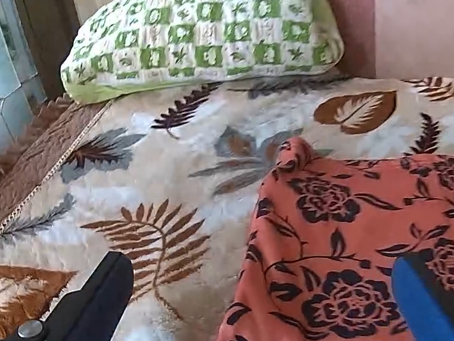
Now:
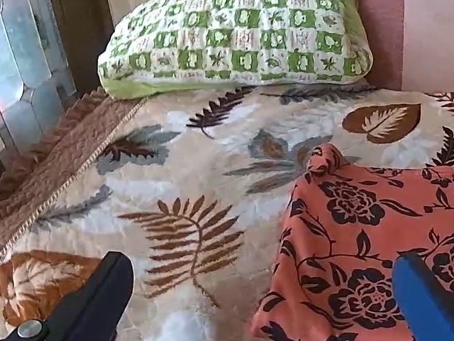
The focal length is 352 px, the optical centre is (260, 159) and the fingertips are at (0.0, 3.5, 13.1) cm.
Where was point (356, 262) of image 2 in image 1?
[330, 264]
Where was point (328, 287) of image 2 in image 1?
[300, 293]
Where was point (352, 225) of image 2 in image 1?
[325, 223]
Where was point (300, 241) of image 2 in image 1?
[268, 244]
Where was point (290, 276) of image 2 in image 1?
[257, 284]
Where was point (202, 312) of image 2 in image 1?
[165, 327]
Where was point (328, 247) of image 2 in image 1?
[299, 250]
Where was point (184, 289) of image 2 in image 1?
[146, 302]
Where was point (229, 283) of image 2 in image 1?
[194, 293]
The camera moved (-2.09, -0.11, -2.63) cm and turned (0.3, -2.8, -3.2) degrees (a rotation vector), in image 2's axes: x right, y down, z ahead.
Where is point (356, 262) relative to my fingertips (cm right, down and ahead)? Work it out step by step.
Match in image 1: (330, 264)
Lens distortion: too large to triangulate
Depth by eye ≈ 31.5 cm
Right of the camera ≈ 9.1 cm
Down from the camera ≈ 9.8 cm
From the fingertips = (right, down, depth) − fingertips = (9.1, 9.8, 31.5) − (0.0, 3.5, 13.1) = (9.1, 6.3, 18.4) cm
Would closing now pinch that exact spot? no
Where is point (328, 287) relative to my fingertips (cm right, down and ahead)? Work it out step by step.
Match in image 1: (300, 293)
Lens distortion: too large to triangulate
Depth by eye ≈ 29.4 cm
Right of the camera ≈ 6.1 cm
Down from the camera ≈ 11.3 cm
From the fingertips = (right, down, depth) − fingertips = (6.1, 11.3, 29.4) − (0.0, 3.5, 13.1) = (6.1, 7.8, 16.3) cm
Would closing now pinch that exact spot? no
